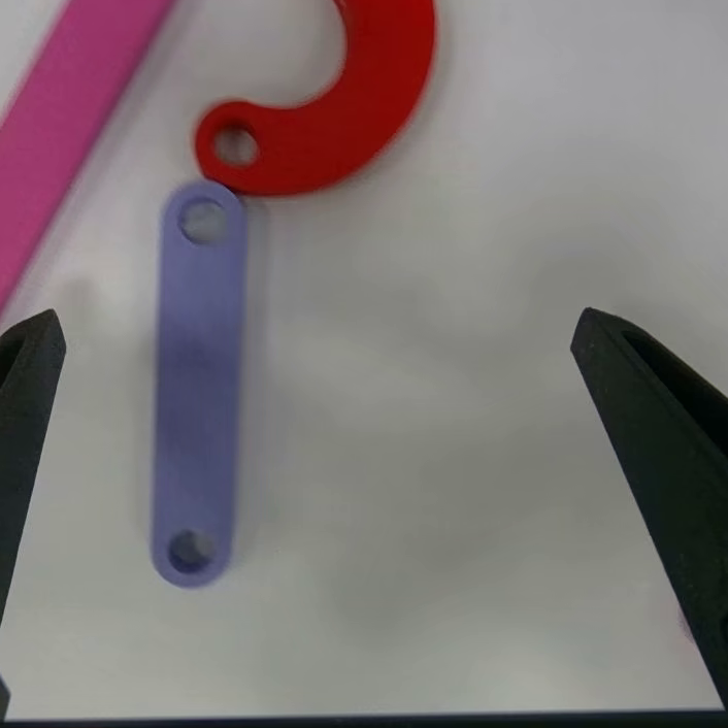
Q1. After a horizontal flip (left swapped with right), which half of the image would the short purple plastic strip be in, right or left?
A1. right

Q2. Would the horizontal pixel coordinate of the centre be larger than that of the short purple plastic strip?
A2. yes

